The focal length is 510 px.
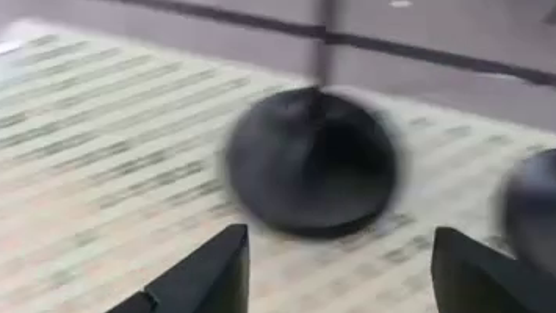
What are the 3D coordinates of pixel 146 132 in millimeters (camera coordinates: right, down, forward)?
(-54, -10, 213)

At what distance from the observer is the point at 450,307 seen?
3.73 inches

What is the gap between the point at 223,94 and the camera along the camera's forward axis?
22.6cm

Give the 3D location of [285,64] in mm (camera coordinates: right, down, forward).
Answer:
(28, -305, 1706)

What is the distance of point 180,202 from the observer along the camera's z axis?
191 millimetres

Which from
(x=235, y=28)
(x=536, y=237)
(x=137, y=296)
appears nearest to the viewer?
(x=137, y=296)

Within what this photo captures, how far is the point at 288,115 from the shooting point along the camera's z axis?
193mm

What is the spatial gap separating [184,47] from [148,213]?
64.80 inches

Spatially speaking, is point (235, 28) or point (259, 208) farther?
point (235, 28)

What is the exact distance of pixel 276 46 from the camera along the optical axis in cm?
176.5

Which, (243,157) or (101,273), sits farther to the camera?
(243,157)

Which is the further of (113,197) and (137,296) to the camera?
(113,197)

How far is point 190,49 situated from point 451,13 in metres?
0.976

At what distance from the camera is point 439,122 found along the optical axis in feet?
0.696

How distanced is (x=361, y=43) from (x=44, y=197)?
1.682 metres

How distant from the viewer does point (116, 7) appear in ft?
6.241

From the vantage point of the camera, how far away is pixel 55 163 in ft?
0.666

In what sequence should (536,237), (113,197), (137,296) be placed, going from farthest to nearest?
(113,197) > (536,237) > (137,296)

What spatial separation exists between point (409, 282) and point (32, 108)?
170mm

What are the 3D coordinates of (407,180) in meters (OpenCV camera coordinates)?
(0.050, 0.009, 0.195)

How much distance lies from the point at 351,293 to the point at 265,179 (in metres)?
0.051

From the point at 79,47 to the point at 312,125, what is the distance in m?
0.129

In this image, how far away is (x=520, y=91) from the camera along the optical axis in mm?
1629
